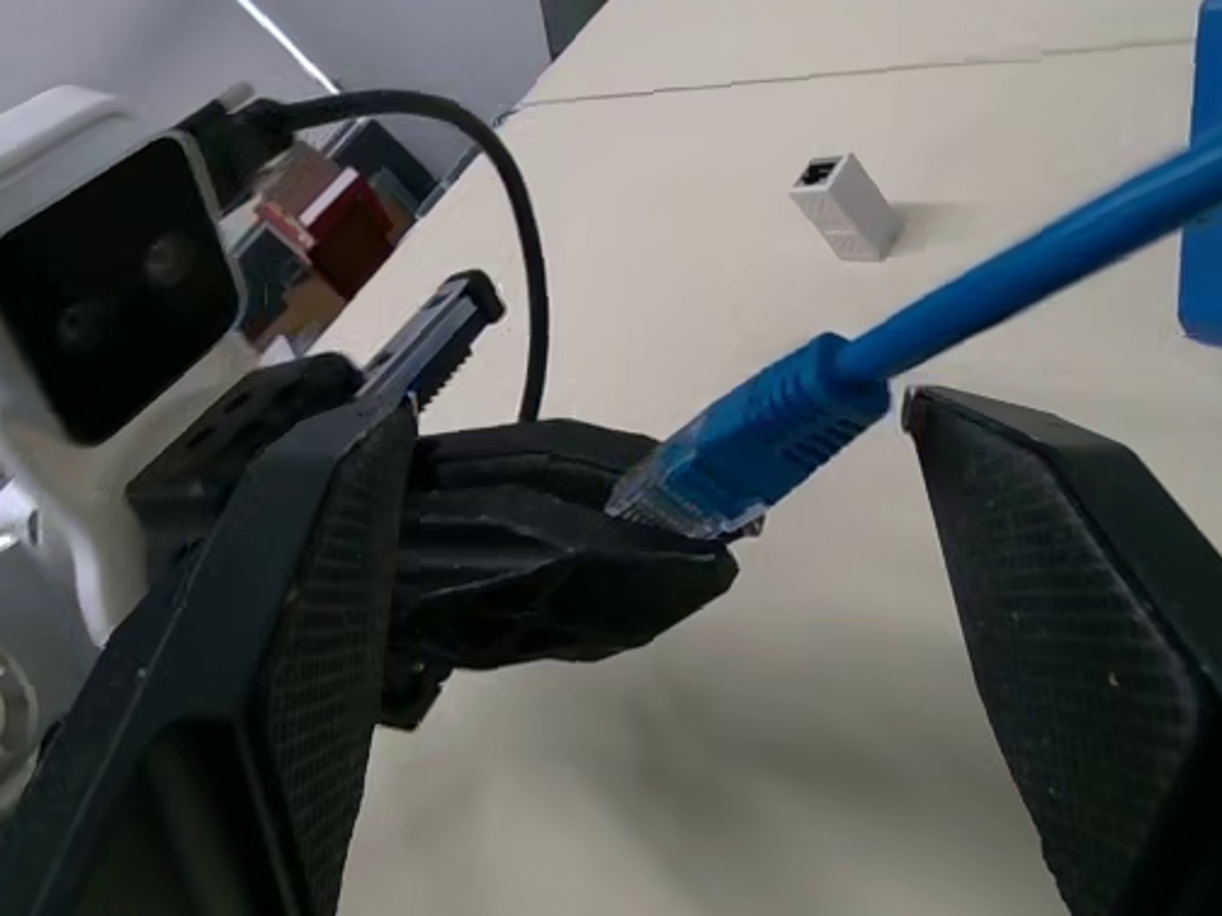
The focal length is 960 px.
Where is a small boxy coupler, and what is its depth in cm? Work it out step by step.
Pixel: (846, 210)
Endpoints: (810, 160), (885, 256)
Size in pixels = sqrt((885 - 810)^2 + (256 - 160)^2) = 122 px
Actual size ≈ 4.1 cm
Depth = focal length * actual size / size in pixels = 960 * 4.1 / 122 = 32.3 cm
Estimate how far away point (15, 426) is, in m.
0.155
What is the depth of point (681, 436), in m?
0.111
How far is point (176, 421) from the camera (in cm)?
18.3
